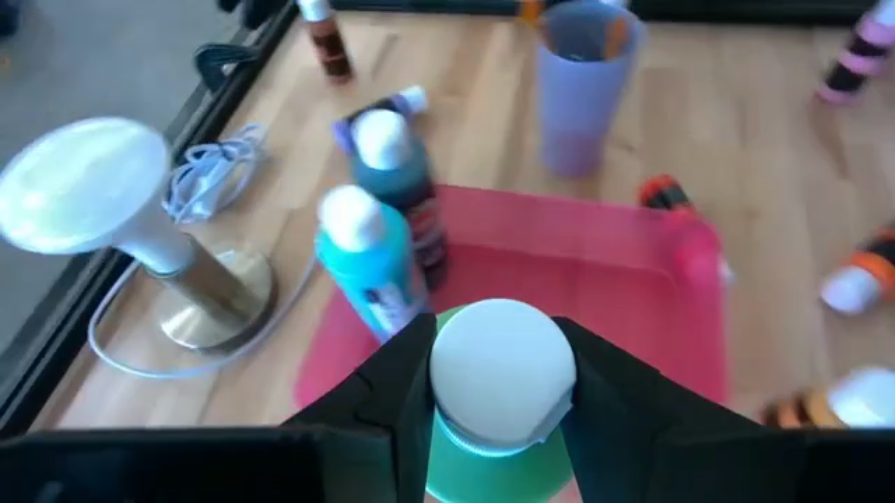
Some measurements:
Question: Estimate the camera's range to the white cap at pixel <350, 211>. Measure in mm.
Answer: 220

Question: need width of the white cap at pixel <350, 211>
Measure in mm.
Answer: 31

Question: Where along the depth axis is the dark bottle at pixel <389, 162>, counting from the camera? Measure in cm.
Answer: 25.9

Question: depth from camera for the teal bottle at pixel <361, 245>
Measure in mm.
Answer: 229

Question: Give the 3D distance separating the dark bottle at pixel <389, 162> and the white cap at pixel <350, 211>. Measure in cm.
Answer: 5.2

